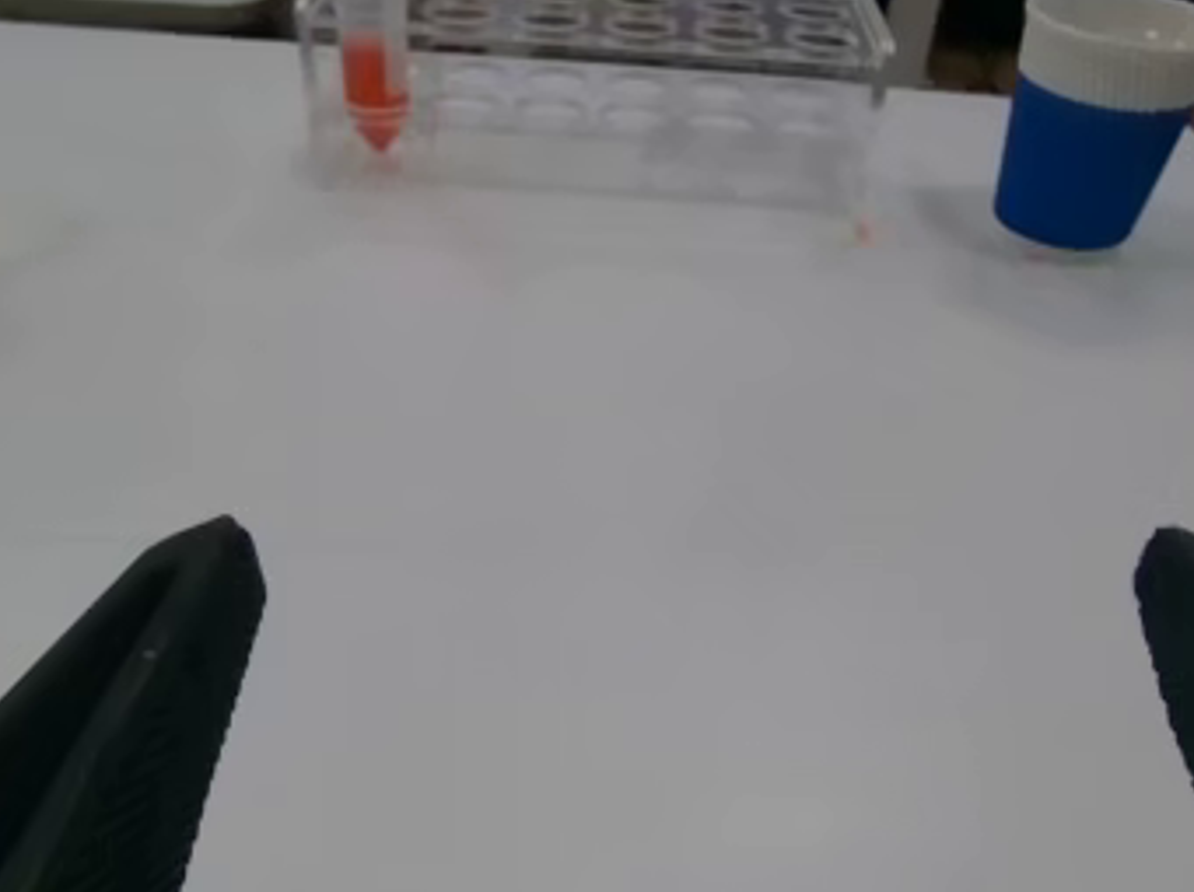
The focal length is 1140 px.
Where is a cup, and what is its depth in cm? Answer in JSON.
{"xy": [1125, 43], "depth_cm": 41.4}
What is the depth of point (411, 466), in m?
0.36
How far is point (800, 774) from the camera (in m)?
0.28
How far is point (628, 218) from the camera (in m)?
0.49
